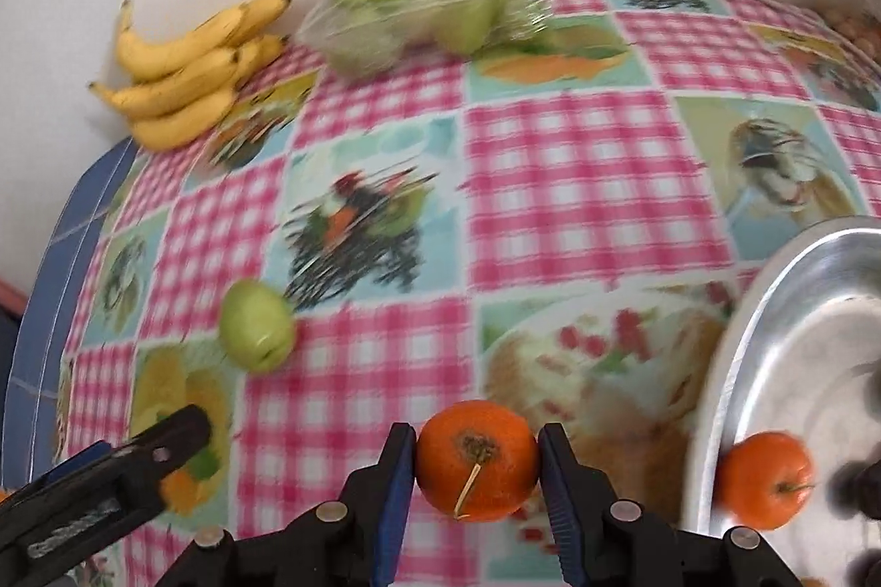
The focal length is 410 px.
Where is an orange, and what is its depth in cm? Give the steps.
Location: (468, 436)
Endpoints: (476, 400), (476, 521)
Span in the image = 521 - 400 = 121 px
Real span ~ 3.4 cm
Distance = focal length * real span / span in the image = 410 * 3.4 / 121 = 11.5 cm
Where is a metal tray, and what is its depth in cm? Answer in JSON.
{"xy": [810, 351], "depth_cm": 13.5}
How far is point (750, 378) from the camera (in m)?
0.133
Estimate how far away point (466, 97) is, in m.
0.225
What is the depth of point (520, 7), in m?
0.198
